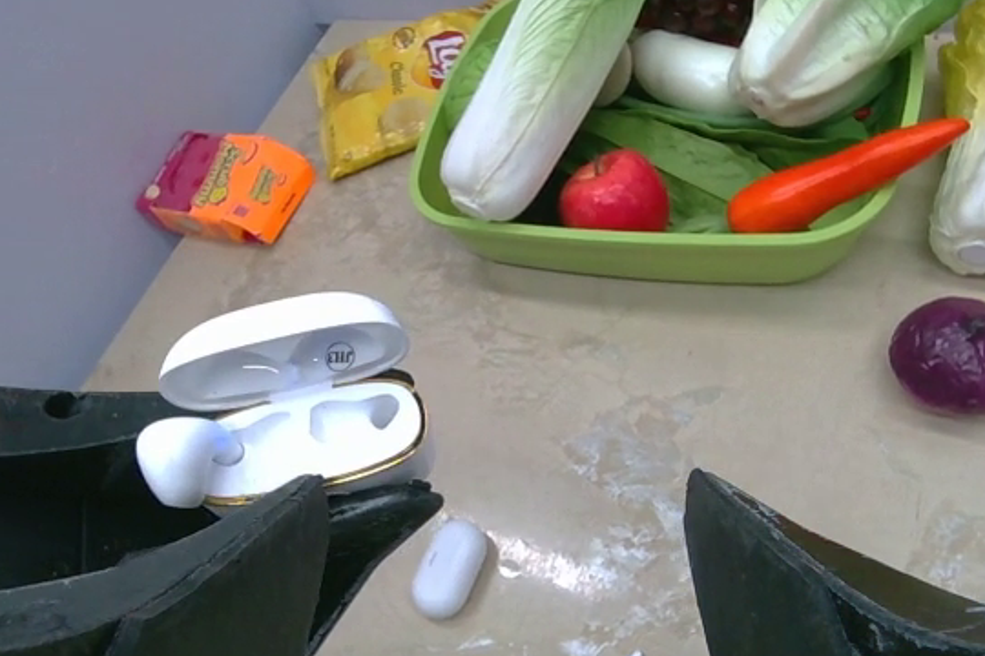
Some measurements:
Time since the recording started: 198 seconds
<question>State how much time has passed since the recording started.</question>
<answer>198 seconds have passed since the recording started.</answer>
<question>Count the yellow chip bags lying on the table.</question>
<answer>One chip bag</answer>
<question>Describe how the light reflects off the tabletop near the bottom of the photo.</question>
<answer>A bright, glossy patch of glare shows on the tabletop near the bottom centre.</answer>
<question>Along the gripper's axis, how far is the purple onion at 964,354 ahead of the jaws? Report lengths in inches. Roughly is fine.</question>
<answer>8 inches</answer>
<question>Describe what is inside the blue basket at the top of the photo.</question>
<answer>The basket is actually green, and it holds vegetables and a red apple-like fruit.</answer>
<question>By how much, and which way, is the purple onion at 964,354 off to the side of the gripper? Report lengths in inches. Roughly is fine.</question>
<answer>Right 10 inches</answer>
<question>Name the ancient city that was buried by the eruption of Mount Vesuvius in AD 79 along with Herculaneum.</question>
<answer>Pompeii</answer>
